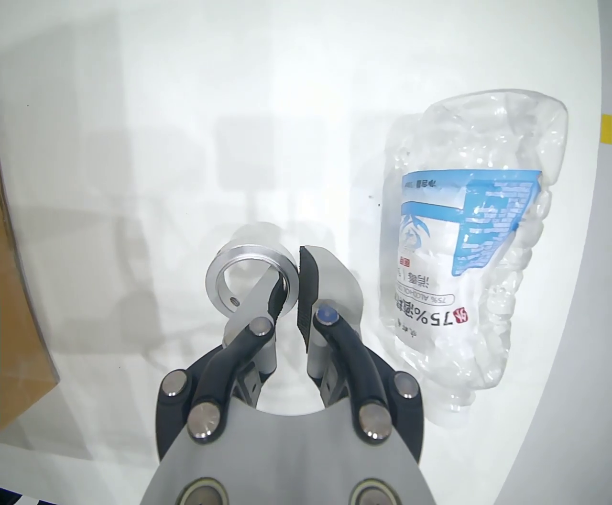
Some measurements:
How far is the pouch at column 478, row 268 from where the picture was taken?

103 mm.

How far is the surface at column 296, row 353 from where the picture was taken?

173 mm.

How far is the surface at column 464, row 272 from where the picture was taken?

102 mm.

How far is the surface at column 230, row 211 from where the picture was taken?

150 mm.

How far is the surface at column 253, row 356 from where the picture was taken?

78 mm.

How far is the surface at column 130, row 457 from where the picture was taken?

203 mm.

